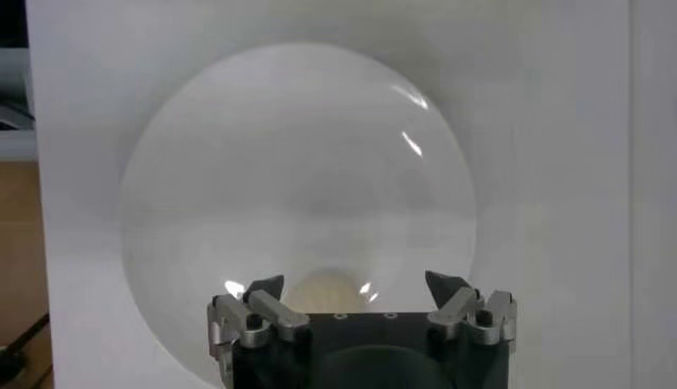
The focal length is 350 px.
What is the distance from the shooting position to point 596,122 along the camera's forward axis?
37.3 centimetres

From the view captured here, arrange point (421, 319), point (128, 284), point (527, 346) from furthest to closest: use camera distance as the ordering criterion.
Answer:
point (527, 346) → point (128, 284) → point (421, 319)

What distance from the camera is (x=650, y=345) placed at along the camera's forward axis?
1.257 ft

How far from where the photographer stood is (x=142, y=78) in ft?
0.989

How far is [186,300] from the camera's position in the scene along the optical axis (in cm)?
30.4

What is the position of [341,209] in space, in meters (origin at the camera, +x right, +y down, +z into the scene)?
(0.000, 0.008, 0.330)

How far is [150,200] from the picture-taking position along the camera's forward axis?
28.9cm

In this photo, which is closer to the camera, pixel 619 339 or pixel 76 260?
pixel 76 260

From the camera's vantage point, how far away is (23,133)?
730 mm

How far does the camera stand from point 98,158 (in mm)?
297

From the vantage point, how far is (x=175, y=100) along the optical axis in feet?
0.930

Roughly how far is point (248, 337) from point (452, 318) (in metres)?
0.088

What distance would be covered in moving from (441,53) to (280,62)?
0.526 feet

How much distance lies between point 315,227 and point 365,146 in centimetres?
8.9

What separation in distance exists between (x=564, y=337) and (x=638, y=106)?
0.266 m

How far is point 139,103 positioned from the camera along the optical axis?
30.2cm

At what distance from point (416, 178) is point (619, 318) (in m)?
0.292

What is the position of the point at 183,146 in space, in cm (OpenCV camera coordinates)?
(-13.3, -4.6, 29.3)

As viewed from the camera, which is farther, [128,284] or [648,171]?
[648,171]

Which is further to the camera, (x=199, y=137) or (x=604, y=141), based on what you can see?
(x=604, y=141)

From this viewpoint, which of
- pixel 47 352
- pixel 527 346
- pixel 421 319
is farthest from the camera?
pixel 47 352

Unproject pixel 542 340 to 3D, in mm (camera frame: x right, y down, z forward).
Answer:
(217, 151, 373)

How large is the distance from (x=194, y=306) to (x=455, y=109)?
1.013 feet
